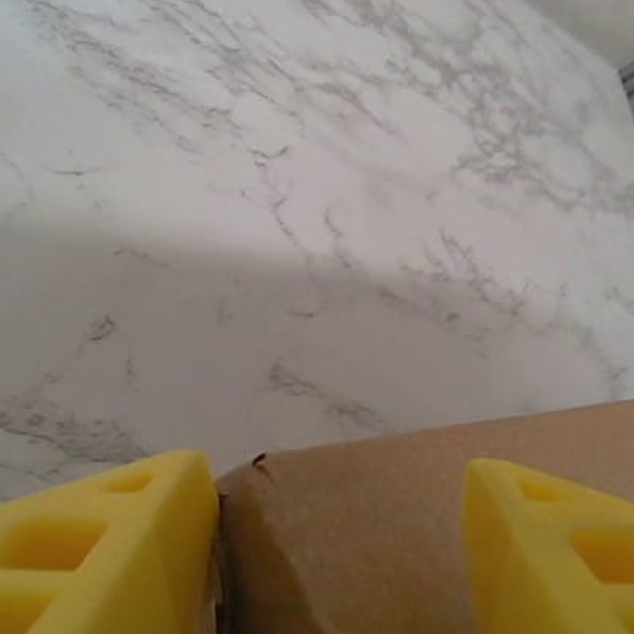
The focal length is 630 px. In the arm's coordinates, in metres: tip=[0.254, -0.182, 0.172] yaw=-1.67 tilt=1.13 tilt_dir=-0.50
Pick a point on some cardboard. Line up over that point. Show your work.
Cardboard: pixel (340, 534)
Going straight down, the gripper lands at: (313, 492)
Error right in the image ≈ 0.005 m
Error up in the image ≈ -0.006 m
Image right, in the arm's axes = (cos(yaw), sin(yaw)) = (cos(-1.67), sin(-1.67)) = (-0.099, -0.995)
Image up, in the arm's axes = (-sin(yaw), cos(yaw)) = (0.995, -0.099)
Move = error right × image right + error up × image up = 0.005 × (-0.099, -0.995) + (-0.006) × (0.995, -0.099) = (-0.006, -0.004) m
Target = tip + move = (0.254, -0.182) + (-0.006, -0.004) = (0.248, -0.186) m
Distance to move = √((-0.006)² + (-0.004)²) = 0.007 m
Lined up before moving (within 0.02 m)? 0.007 < 0.02, so yes
